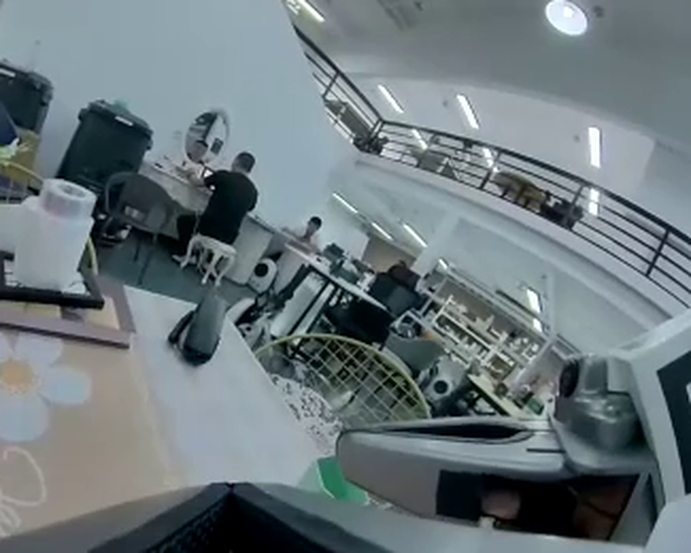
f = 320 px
distance from camera to the spot at column 128, row 381 in feet? around 1.0 feet
Which one is closer up, the spot at column 222, row 279 or the spot at column 175, row 266? the spot at column 175, row 266
Determine whether the spot at column 449, row 377 is positioned farther from the camera than the spot at column 49, row 88. True or false? true
At what distance from the camera does the spot at column 186, row 269 appear in feet? around 9.2 feet
Give me the range from the camera to the spot at column 137, row 483. Use feet. around 0.7 feet
how far is the spot at column 128, row 381 from the spot at column 449, row 377 in real life
Use feet. around 12.3 feet
